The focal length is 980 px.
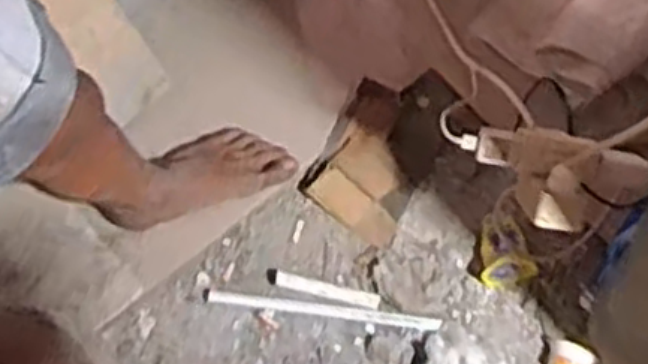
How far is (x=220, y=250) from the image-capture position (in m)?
1.398

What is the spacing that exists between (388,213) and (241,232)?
21.1 cm

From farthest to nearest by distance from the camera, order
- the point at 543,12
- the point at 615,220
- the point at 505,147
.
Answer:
the point at 543,12
the point at 615,220
the point at 505,147

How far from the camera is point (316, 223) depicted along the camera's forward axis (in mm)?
1408

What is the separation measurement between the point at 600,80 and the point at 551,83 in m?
0.072

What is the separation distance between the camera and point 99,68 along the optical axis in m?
1.366

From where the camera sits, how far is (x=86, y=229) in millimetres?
1396

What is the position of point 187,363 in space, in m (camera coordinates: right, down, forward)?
(-0.186, 0.248, 1.366)

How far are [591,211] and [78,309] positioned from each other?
71.9cm

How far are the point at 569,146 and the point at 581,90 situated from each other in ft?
0.969

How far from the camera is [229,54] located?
5.154ft

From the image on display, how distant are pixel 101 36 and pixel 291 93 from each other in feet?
1.191

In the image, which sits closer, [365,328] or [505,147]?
[505,147]

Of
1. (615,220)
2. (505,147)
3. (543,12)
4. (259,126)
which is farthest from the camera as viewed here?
(259,126)

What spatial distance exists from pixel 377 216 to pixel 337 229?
0.061 metres

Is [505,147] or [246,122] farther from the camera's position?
[246,122]

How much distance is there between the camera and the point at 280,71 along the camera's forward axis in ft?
5.238

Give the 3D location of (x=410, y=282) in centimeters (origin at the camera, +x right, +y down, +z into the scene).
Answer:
(12.0, 13.8, 134.9)

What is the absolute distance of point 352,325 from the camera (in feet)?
4.441

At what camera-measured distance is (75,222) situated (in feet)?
4.572

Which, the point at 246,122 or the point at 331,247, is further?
the point at 246,122

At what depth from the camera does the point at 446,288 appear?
134.9 centimetres

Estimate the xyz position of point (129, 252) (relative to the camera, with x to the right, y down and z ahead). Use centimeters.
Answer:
(-27.2, 9.8, 139.7)
